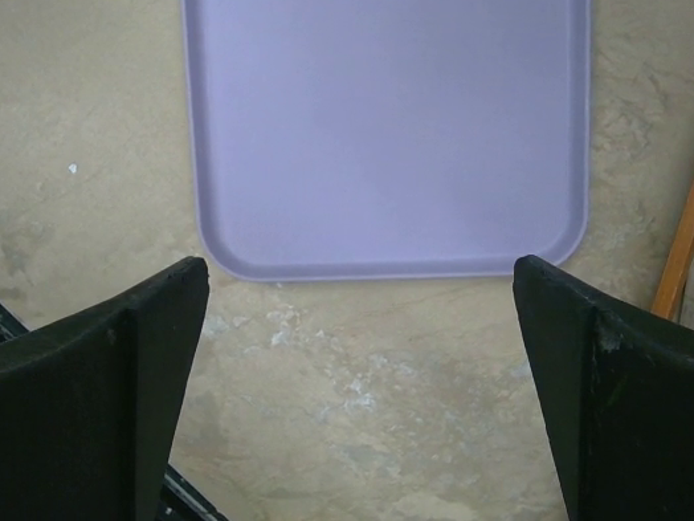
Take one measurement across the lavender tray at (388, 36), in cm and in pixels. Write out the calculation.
True span ≈ 22.4 cm
Edge pixels: (190, 82), (588, 82)
Span in the image = 588 − 190 = 398 px
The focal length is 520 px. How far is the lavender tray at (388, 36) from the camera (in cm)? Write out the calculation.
Distance from the camera = focal length × true span ÷ span in the image = 520 × 22.4 ÷ 398 = 29.3 cm
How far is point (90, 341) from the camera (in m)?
0.087
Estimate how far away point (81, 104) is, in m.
0.305
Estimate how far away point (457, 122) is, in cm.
29.7
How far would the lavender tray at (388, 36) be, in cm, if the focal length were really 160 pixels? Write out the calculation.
Distance from the camera = focal length × true span ÷ span in the image = 160 × 22.4 ÷ 398 = 9.0 cm
